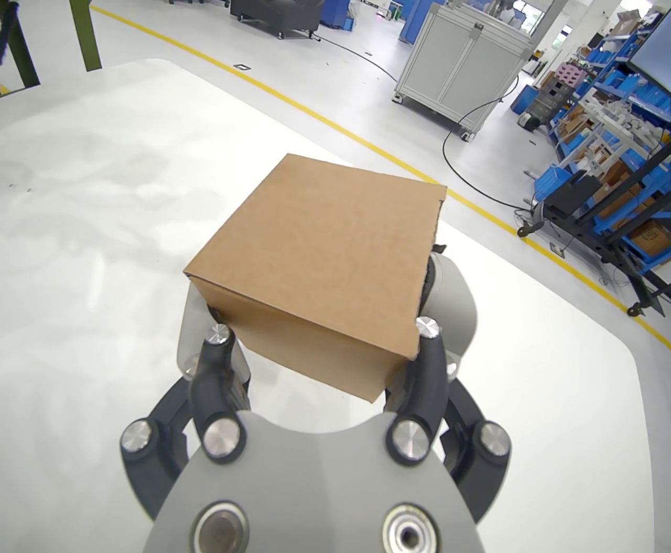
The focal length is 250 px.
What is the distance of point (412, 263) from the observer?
87 millimetres

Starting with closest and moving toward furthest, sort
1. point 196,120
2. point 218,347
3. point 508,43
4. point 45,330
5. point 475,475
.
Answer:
point 475,475, point 218,347, point 45,330, point 196,120, point 508,43

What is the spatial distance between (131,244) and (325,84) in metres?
2.851

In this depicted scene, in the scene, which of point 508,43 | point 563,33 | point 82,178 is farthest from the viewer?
point 563,33

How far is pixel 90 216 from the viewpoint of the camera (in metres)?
0.249

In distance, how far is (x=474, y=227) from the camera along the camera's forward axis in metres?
1.619

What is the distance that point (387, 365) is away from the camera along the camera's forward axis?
78mm

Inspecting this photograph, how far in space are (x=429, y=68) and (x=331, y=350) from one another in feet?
10.762

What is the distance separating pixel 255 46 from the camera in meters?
2.609

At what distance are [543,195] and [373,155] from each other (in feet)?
5.399

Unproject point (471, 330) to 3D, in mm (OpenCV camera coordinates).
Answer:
(56, 24, 92)

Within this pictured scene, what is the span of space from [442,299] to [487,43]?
3.152 metres

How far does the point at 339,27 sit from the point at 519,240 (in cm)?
468.4

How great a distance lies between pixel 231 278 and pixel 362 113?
260.3 cm

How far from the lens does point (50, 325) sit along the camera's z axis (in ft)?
0.615

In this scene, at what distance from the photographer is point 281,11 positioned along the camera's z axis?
114.53 inches

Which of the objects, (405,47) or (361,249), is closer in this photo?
(361,249)

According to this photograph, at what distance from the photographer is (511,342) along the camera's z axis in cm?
29.8

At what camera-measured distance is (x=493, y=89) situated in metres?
2.246

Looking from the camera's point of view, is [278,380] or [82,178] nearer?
[278,380]

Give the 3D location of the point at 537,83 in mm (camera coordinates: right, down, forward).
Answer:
(3712, -3158, 3884)

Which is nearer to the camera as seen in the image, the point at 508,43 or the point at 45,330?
the point at 45,330

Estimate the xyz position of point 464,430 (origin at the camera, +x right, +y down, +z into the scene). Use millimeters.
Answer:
(43, 50, 72)
